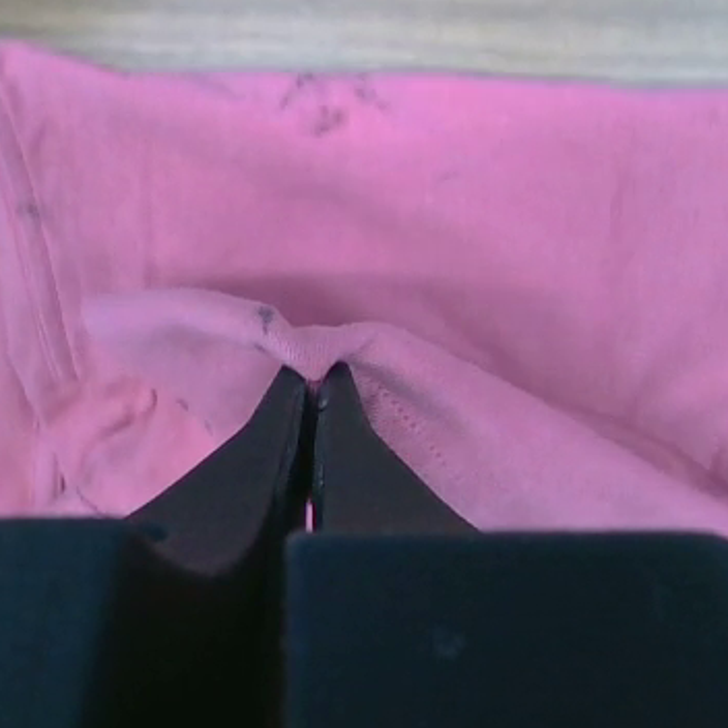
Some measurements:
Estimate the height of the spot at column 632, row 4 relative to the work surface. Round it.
It's 0cm up.
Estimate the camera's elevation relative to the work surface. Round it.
The camera is at 25cm.
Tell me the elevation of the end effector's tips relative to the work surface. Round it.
I'd estimate 10cm.
